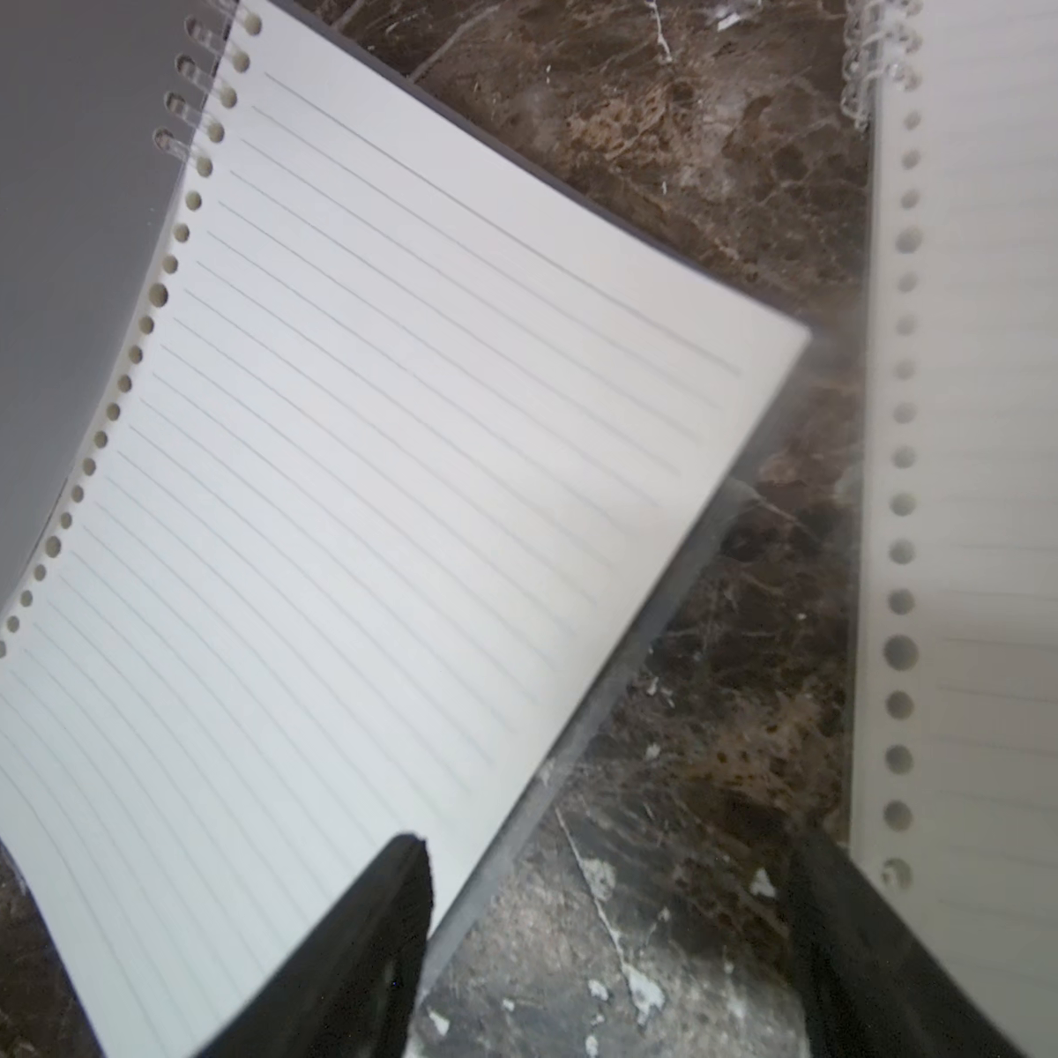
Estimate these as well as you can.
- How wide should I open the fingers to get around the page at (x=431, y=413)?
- About 26.1 centimeters across.
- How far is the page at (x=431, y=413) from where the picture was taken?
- Roughly 16.5 centimeters from the viewpoint.
